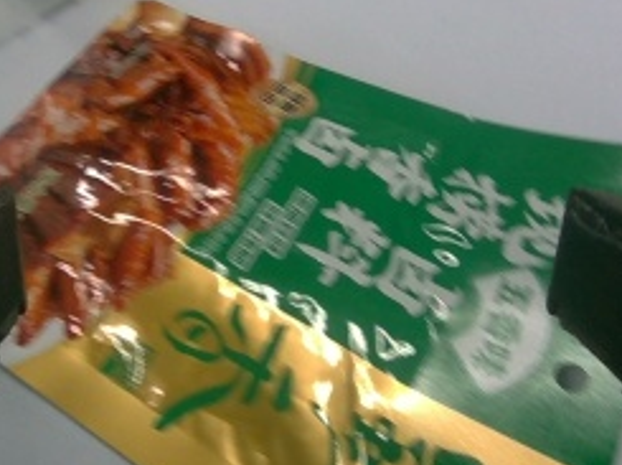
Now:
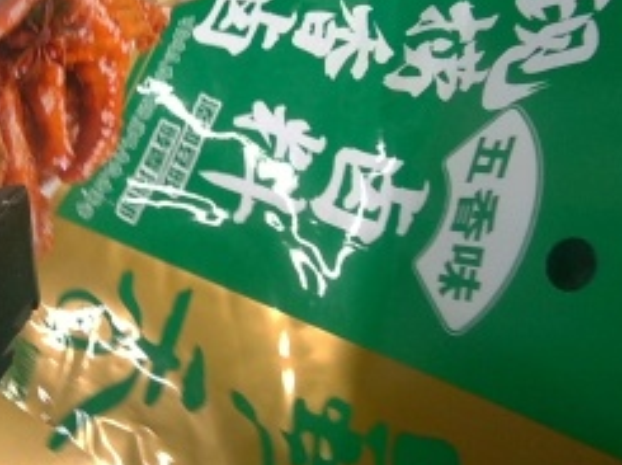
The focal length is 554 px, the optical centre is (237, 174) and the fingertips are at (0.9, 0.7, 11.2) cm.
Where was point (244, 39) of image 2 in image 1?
[333, 156]
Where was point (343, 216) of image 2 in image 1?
[399, 295]
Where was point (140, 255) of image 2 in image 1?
[247, 294]
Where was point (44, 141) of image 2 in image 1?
[170, 193]
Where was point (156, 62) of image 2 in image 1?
[265, 155]
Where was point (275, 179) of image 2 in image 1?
[352, 259]
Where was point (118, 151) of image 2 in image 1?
[232, 214]
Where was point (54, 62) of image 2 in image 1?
[179, 134]
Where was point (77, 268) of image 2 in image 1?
[194, 295]
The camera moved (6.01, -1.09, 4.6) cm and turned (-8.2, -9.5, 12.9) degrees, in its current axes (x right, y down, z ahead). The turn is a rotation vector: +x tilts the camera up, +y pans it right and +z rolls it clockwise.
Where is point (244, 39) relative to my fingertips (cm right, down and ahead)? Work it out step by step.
Match in image 1: (333, 156)
Lens distortion: small
Corrected for the turn = (333, 156) rotated by (8.2, 9.5, -12.9) degrees = (417, 40)
Parallax in x = 417 - 244 = 173 px
Pixels from centre = 417 - 237 = 180 px
Depth = (focal length * move right - pixels from centre * move ahead) / parallax = (554 * 6.01 - 180 * 4.6) / 173 = (3329.54 - 828) / 173 = 2501.54 / 173 = 14.5 cm
Right of the camera = (x - centre x) * depth / focal length = (244 - 237) * 14.5 / 554 = 0.2 cm
Down from the camera = (y - centre y) * depth / focal length = (39 - 174) * 14.5 / 554 = -3.5 cm
From the fingertips = (right, down, depth) - fingertips = (0.2, -3.5, 14.5) - (0.9, 0.7, 11.2) = (-0.7, -4.2, 3.3) cm
Between the fingers? no
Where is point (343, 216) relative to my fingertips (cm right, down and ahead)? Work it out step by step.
Match in image 1: (399, 295)
Lens distortion: small
Corrected for the turn = (399, 295) rotated by (8.2, 9.5, -12.9) degrees = (516, 168)
Parallax in x = 516 - 343 = 173 px
Pixels from centre = 516 - 237 = 279 px
Depth = (focal length * move right - pixels from centre * move ahead) / parallax = (554 * 6.01 - 279 * 4.6) / 173 = (3329.54 - 1283.4) / 173 = 2046.14 / 173 = 11.8 cm
Right of the camera = (x - centre x) * depth / focal length = (343 - 237) * 11.8 / 554 = 2.3 cm
Down from the camera = (y - centre y) * depth / focal length = (216 - 174) * 11.8 / 554 = 0.9 cm
From the fingertips = (right, down, depth) - fingertips = (2.3, 0.9, 11.8) - (0.9, 0.7, 11.2) = (1.4, 0.2, 0.6) cm
Between the fingers? yes
